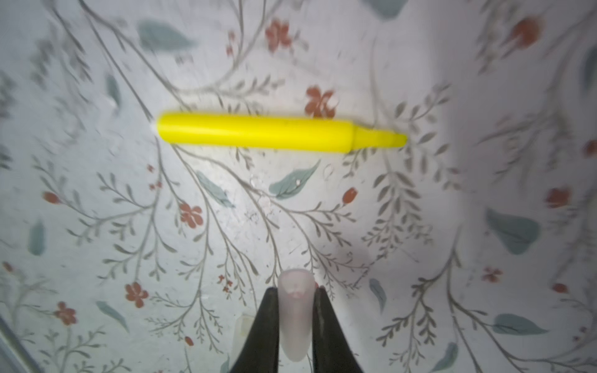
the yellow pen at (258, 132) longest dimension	12.1 cm
